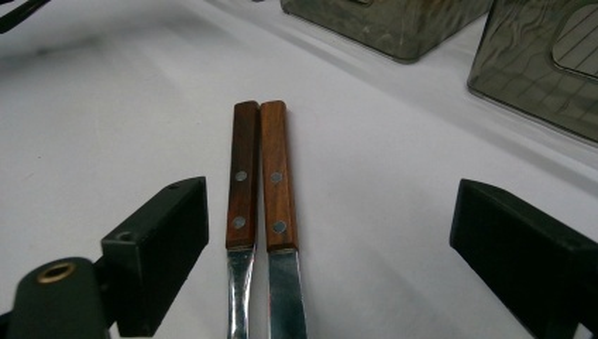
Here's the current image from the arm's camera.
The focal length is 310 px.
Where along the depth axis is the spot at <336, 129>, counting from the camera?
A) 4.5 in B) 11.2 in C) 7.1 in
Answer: C
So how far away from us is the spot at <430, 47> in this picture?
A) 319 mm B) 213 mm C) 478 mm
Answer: B
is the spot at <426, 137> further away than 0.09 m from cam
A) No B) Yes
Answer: B
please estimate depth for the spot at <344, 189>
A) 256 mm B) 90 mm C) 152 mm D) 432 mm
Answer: C
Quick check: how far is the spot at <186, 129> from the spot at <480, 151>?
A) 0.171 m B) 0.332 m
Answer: A
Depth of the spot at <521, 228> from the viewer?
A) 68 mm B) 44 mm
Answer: A
